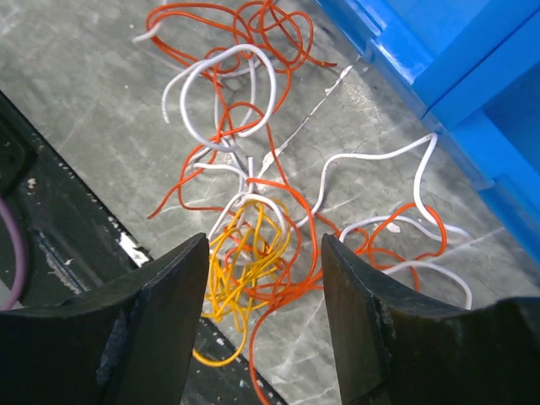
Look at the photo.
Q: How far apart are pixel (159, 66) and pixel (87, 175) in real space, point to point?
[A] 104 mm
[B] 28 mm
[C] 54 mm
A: A
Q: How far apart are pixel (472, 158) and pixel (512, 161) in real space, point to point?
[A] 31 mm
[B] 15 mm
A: B
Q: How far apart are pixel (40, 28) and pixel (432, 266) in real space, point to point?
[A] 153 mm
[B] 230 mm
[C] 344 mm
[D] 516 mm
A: C
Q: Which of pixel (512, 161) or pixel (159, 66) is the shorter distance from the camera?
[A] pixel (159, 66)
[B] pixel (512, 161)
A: B
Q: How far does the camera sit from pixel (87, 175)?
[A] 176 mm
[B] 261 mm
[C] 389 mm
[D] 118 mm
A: B
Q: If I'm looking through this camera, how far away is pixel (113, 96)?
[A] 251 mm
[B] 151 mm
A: A
